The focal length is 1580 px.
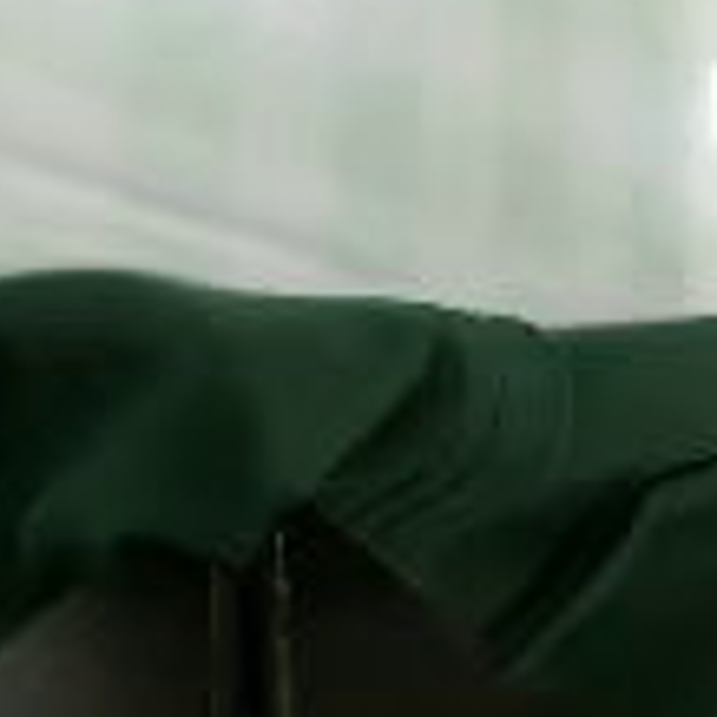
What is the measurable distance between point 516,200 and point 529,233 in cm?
1.2

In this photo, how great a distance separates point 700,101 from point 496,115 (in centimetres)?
13.9

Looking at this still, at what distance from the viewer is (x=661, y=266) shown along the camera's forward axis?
0.589 metres

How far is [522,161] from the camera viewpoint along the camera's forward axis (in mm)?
530

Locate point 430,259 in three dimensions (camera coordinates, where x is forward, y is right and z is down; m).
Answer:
(0.486, 0.022, -0.030)

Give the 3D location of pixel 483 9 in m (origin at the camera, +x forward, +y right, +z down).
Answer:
(0.523, 0.041, -0.116)

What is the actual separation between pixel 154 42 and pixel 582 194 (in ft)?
0.649

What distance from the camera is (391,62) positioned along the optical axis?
0.483 m

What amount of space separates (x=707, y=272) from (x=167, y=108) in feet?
0.909

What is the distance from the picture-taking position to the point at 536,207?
53.2cm

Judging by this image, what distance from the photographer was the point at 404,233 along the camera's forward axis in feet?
1.565

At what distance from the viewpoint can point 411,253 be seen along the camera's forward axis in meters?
0.479

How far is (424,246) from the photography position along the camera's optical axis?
48.4cm

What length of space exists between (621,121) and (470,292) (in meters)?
0.121

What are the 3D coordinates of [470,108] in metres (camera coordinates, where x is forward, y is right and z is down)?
(0.511, 0.036, -0.081)

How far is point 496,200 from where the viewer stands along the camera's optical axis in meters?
0.515

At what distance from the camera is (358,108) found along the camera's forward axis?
1.537 feet

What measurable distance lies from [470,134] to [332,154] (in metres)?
0.069
